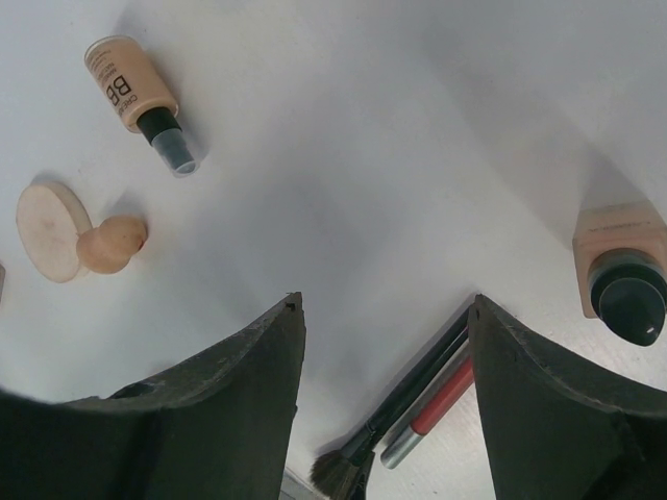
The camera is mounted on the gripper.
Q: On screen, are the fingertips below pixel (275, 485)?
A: no
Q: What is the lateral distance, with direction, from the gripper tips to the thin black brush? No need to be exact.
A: 4cm to the left
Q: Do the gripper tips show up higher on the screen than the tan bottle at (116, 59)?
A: no
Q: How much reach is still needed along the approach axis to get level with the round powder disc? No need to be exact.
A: approximately 18cm
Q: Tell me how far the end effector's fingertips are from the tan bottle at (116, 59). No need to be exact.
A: approximately 26cm
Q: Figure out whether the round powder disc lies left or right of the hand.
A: left
